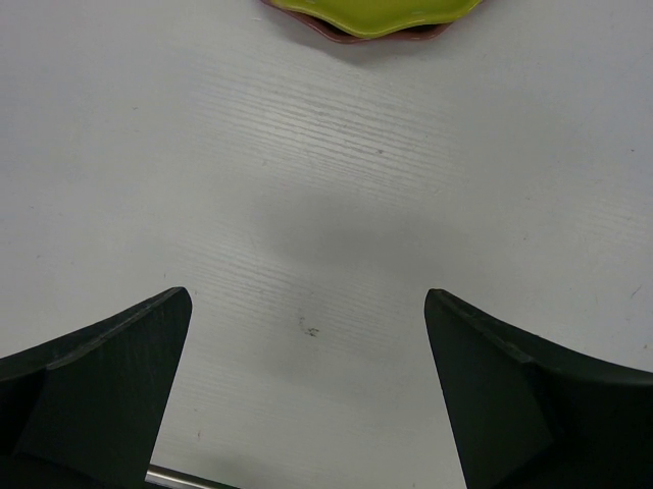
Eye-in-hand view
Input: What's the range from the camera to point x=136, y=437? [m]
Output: roughly 0.107 m
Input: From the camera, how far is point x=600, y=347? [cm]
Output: roughly 27.3 cm
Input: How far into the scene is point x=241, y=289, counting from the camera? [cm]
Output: roughly 27.2 cm
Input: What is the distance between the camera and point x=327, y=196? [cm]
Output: roughly 26.0 cm
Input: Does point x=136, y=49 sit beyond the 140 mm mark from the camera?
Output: yes
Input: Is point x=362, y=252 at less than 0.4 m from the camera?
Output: yes
